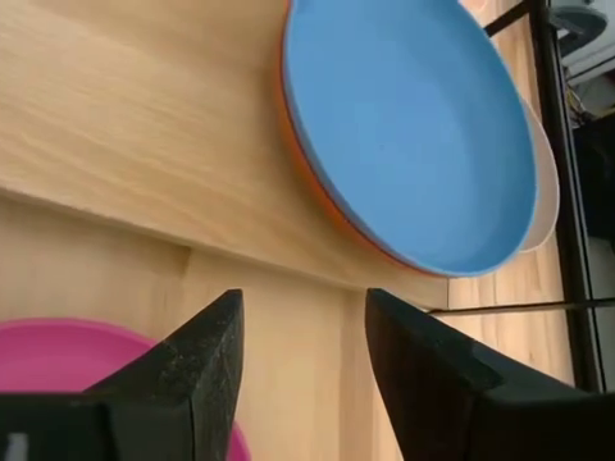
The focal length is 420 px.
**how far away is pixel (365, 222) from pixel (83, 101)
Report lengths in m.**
0.139 m

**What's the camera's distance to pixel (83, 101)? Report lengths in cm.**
17.7 cm

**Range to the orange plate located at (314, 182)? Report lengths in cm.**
20.9 cm

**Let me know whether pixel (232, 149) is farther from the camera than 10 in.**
no

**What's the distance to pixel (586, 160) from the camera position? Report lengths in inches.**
86.1 in

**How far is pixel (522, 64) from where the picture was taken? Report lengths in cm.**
50.8 cm

